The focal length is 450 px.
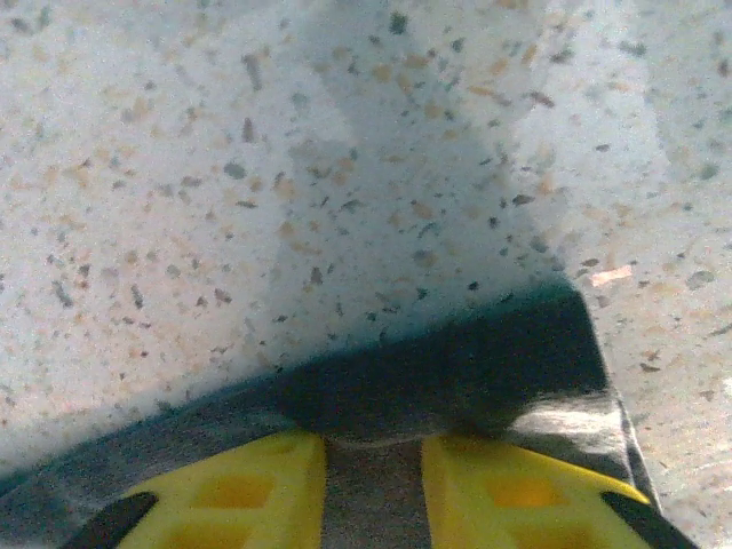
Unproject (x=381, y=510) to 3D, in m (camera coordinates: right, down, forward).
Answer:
(0.003, 0.051, 0.098)

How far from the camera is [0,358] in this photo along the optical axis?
0.10 metres

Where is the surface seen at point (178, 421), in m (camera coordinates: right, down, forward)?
(-0.042, 0.031, 0.098)

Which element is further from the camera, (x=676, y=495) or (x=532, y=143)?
(x=676, y=495)

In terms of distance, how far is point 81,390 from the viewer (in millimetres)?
101

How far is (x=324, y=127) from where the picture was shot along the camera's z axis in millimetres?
67

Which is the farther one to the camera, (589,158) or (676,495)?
(676,495)

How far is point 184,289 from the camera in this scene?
0.08 m

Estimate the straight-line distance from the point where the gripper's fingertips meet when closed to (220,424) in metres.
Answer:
0.03

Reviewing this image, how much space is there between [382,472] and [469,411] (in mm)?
26

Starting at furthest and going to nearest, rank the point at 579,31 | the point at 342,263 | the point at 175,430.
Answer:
the point at 175,430 → the point at 342,263 → the point at 579,31

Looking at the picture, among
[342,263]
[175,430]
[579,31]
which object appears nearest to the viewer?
[579,31]

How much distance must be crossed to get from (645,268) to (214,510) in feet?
0.24

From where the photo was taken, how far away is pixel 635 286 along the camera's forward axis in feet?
0.24

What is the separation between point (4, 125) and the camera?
0.07 meters

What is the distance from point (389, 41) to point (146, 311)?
66 mm

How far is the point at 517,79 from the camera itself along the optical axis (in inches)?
2.41

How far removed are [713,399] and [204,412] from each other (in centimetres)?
10.0

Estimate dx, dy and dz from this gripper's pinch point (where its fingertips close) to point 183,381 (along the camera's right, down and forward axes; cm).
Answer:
(-4.1, -1.3, 0.3)

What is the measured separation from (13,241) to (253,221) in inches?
1.91

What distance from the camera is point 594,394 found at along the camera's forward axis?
0.07m

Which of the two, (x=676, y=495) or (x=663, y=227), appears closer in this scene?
(x=663, y=227)

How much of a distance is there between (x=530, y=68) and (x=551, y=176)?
16 millimetres

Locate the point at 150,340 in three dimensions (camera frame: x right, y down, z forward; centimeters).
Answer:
(-4.5, 1.3, 9.1)

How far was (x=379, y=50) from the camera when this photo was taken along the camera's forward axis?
62 millimetres

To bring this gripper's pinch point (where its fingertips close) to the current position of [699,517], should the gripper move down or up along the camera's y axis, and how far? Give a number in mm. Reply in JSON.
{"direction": "down", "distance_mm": 17}

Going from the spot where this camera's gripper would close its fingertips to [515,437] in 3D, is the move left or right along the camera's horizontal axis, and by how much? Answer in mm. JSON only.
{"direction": "right", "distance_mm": 25}
